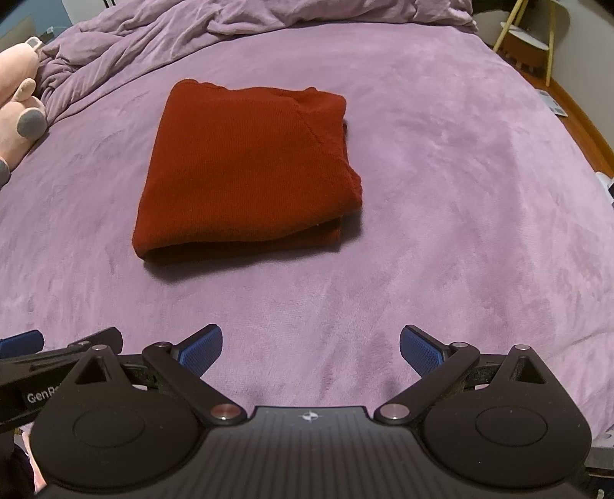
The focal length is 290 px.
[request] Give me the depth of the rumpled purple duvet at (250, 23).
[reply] approximately 0.497 m
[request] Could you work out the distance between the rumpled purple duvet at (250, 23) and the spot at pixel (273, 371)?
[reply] approximately 0.721 m
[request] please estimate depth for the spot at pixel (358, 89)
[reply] approximately 0.362 m
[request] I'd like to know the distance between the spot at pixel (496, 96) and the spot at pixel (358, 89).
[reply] approximately 0.239 m
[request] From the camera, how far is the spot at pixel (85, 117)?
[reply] approximately 0.482 m
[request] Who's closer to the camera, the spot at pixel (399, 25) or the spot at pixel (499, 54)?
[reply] the spot at pixel (399, 25)
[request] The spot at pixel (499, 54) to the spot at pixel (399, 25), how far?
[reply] approximately 1.606 m
